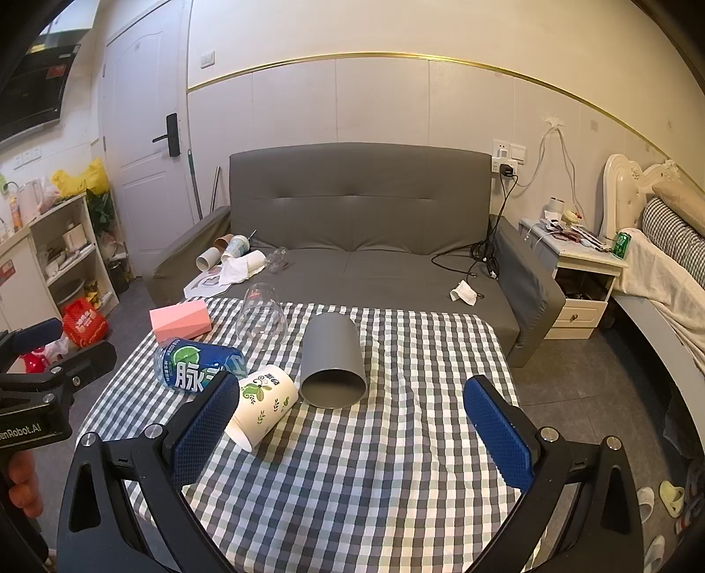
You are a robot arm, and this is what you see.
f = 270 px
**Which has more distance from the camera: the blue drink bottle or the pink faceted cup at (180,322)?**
the pink faceted cup

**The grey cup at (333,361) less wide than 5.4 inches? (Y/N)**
Y

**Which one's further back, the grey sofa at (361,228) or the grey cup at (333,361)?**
the grey sofa

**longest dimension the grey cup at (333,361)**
4.5 inches

